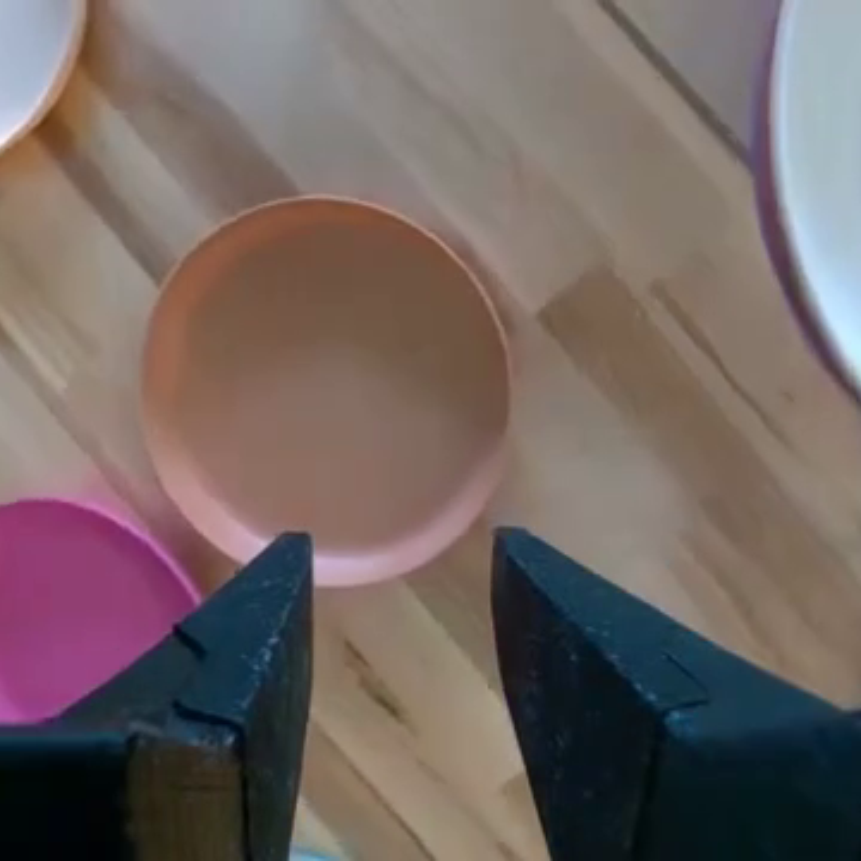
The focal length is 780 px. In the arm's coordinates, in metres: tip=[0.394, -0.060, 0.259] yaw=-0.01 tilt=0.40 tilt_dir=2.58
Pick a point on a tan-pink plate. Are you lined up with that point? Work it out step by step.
Tan-pink plate: pixel (328, 374)
Spot straight below the gripper: (547, 390)
Error right in the picture ≈ -0.104 m
Error up in the picture ≈ 0.004 m
Picture right, in the arm's axes = (cos(yaw), sin(yaw)) = (cos(-0.01), sin(-0.01)) = (1.000, -0.010)
Picture up, in the arm's axes = (-sin(yaw), cos(yaw)) = (0.010, 1.000)
Move = error right × picture right + error up × picture up = -0.104 × (1.000, -0.010) + 0.004 × (0.010, 1.000) = (-0.104, 0.005) m
New position = tip + move = (0.394, -0.060) + (-0.104, 0.005) = (0.290, -0.055) m
Length of the move = √((-0.104)² + 0.005²) = 0.104 m
Lined up (within 0.02 m)? 0.104 ≥ 0.02, so no
